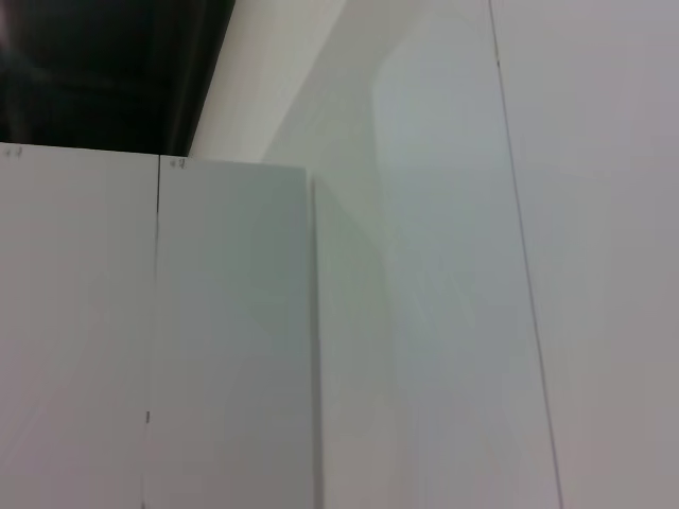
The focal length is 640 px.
Please compute the straight-line distance between the point at (369, 336) and the point at (394, 387). Use centimeters.
around 14.0 cm
Check which of the point at (40, 337) and the point at (611, 245) is farther from the camera.
the point at (40, 337)
Give me the range from the camera to the point at (369, 336). Use centimeters.
around 120.8 cm
